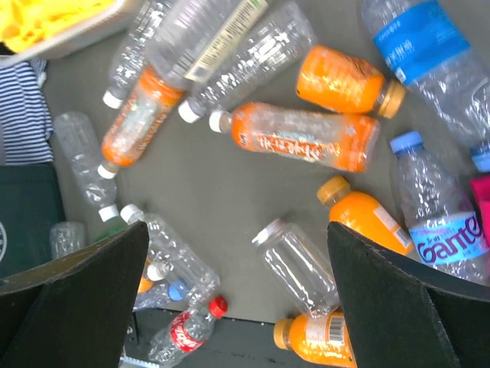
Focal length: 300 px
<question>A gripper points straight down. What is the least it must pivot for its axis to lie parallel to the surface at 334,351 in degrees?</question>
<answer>83 deg</answer>
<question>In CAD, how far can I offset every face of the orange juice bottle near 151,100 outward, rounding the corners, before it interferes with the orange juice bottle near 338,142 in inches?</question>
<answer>3 in</answer>
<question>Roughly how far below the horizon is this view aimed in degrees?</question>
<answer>63 deg</answer>
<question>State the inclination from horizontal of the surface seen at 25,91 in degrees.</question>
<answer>5 deg</answer>
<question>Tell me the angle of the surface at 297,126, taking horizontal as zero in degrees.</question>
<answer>19 deg</answer>
